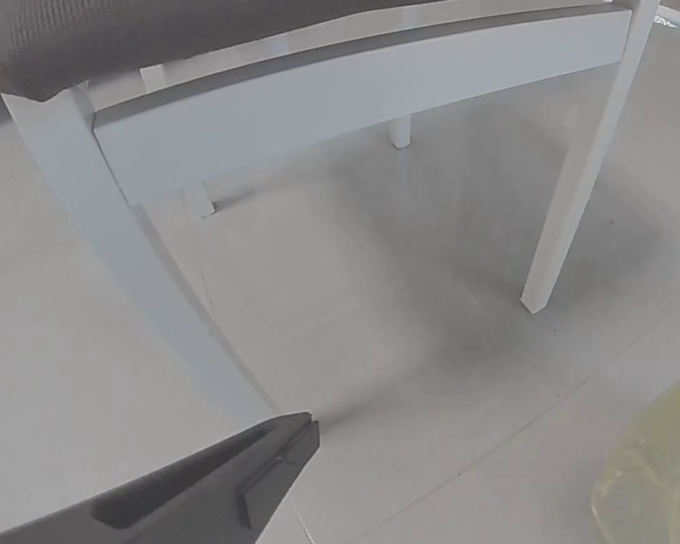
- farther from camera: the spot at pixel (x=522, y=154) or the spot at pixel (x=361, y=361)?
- The spot at pixel (x=522, y=154).
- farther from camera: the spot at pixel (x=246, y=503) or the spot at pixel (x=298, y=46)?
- The spot at pixel (x=298, y=46).
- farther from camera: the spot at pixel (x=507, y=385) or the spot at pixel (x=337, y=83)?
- The spot at pixel (x=507, y=385).
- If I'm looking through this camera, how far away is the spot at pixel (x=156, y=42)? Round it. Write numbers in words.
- Fifteen centimetres.
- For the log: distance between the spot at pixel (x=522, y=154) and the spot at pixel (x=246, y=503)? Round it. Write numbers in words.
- Seventy-five centimetres.
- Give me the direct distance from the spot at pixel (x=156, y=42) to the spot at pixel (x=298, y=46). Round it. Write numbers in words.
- Seven centimetres.
